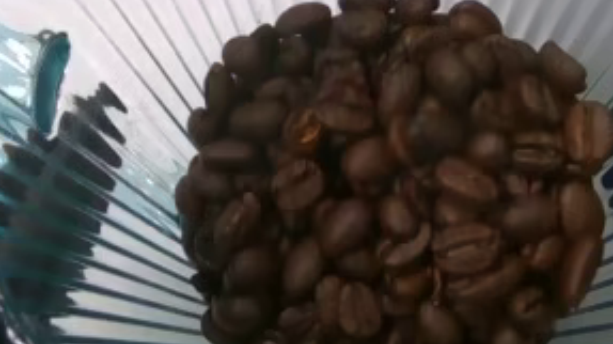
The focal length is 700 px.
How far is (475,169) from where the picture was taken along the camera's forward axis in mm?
109

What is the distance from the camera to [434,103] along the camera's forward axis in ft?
0.362

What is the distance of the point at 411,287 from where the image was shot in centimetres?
10.8

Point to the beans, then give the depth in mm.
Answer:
(400, 227), 109 mm

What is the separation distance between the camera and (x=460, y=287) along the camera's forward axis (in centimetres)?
10.7

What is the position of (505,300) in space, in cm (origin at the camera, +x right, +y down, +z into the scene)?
(3.1, 2.0, 10.8)

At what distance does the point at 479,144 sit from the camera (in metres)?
0.109

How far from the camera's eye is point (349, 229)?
0.111 meters

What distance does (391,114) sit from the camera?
0.111 m

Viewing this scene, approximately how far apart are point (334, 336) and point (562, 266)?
0.037 m

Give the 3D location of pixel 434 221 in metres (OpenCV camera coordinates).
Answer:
(0.020, 0.008, 0.110)

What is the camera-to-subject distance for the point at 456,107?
0.361 feet
